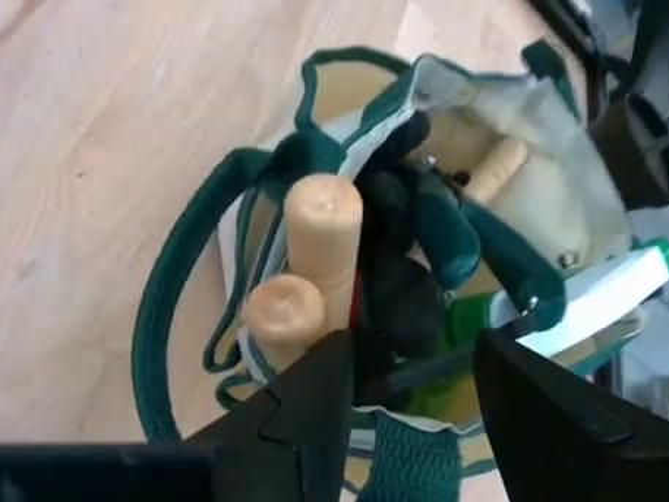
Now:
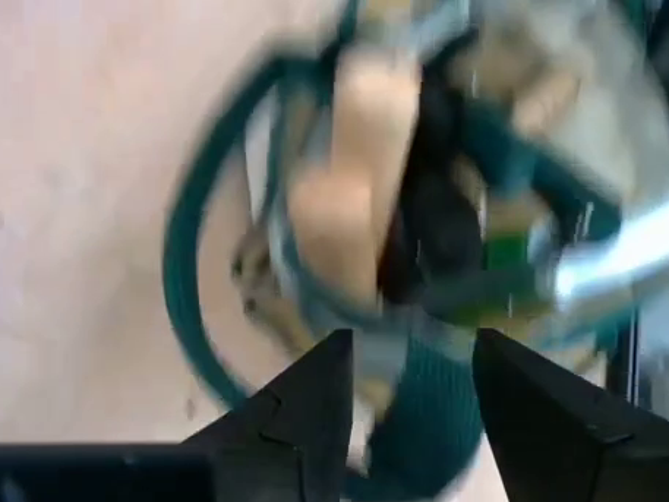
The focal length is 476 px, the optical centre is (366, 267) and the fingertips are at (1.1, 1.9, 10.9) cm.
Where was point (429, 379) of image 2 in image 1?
[403, 447]
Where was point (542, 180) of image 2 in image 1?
[494, 258]
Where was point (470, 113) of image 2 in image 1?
[423, 199]
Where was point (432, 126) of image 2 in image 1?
[389, 212]
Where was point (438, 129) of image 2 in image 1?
[395, 214]
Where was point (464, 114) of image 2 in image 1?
[417, 201]
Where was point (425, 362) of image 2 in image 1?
[397, 433]
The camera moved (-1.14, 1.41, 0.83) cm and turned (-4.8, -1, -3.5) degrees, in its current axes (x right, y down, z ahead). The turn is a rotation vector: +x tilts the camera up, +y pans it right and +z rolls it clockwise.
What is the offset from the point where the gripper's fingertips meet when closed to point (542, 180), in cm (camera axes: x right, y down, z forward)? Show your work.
Same point in image 1: (494, 258)
Lens distortion: small
Corrected for the turn = (494, 258) rotated by (4.8, 1, 3.5) degrees = (505, 226)
Disparity in y = 226 - 180 = 46 px
Pixels from centre = 226 - 267 = -41 px
Depth = (focal length * move down - pixels from centre * move ahead) / disparity = (476 * 1.41 - (-41) * 0.83) / 46 = (671.16 - (-34.03)) / 46 = 705.19 / 46 = 15.3 cm
Right of the camera = (x - centre x) * depth / focal length = (542 - 366) * 15.3 / 476 = 5.7 cm
Down from the camera = (y - centre y) * depth / focal length = (180 - 267) * 15.3 / 476 = -2.8 cm
Offset = (right, down, depth) - fingertips = (5.7, -2.8, 15.3) - (1.1, 1.9, 10.9) = (4.6, -4.7, 4.4) cm
If I closed now, would that point be between the fingertips? no
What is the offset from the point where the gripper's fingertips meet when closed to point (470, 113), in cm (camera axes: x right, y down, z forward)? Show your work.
Same point in image 1: (423, 199)
Lens distortion: small
Corrected for the turn = (423, 199) rotated by (4.8, 1, 3.5) degrees = (438, 161)
Disparity in y = 161 - 113 = 48 px
Pixels from centre = 161 - 267 = -106 px
Depth = (focal length * move down - pixels from centre * move ahead) / disparity = (476 * 1.41 - (-106) * 0.83) / 48 = (671.16 - (-87.98)) / 48 = 759.14 / 48 = 15.8 cm
Right of the camera = (x - centre x) * depth / focal length = (470 - 366) * 15.8 / 476 = 3.5 cm
Down from the camera = (y - centre y) * depth / focal length = (113 - 267) * 15.8 / 476 = -5.1 cm
Offset = (right, down, depth) - fingertips = (3.5, -5.1, 15.8) - (1.1, 1.9, 10.9) = (2.4, -7.0, 4.9) cm
If I closed now, would that point be between the fingertips? no
